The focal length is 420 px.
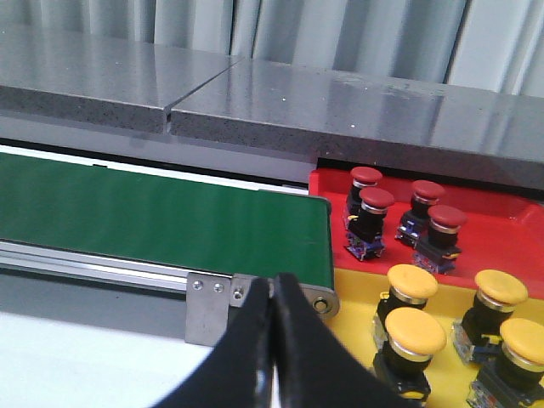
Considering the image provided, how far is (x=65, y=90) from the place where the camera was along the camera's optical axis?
61.5 cm

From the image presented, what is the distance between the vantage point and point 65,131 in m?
0.637

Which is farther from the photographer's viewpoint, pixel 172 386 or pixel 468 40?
pixel 468 40

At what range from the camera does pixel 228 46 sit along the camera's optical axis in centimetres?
123.3

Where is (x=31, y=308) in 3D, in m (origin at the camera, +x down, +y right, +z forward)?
(0.095, -0.199, 0.354)

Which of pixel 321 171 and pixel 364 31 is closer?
pixel 321 171

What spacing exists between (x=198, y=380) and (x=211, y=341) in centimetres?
28.4

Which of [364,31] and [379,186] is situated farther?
[364,31]

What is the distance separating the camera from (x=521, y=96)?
1061 millimetres

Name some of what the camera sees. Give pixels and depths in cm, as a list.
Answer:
- yellow tray (361, 290): 40.3 cm
- red tray (501, 215): 60.4 cm

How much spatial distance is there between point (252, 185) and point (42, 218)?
315 mm

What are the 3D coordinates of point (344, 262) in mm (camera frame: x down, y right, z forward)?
(67, 74, 412)

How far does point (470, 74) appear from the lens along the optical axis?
3.740ft

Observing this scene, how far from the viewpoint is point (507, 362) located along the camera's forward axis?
281mm

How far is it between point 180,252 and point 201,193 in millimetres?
107

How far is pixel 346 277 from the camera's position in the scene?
0.403m

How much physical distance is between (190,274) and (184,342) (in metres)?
0.067

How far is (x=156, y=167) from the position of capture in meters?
0.648
